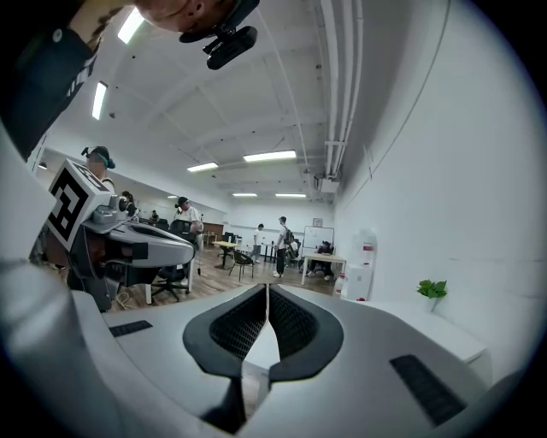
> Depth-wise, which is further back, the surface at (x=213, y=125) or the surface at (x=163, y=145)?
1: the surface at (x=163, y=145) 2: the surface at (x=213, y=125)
1
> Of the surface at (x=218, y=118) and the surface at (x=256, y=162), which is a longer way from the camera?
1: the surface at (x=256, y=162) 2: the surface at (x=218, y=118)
1
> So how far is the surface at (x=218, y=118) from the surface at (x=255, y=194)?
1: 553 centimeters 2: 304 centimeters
2
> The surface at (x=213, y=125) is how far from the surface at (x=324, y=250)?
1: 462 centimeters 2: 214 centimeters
1
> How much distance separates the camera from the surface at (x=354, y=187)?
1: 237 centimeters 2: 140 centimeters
1
